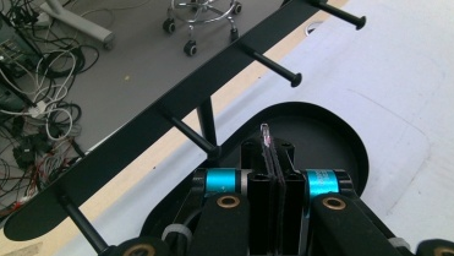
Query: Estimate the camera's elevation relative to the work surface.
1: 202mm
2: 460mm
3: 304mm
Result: 3
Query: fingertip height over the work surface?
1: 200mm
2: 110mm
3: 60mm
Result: 1
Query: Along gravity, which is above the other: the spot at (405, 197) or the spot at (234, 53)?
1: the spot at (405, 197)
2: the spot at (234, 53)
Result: 2
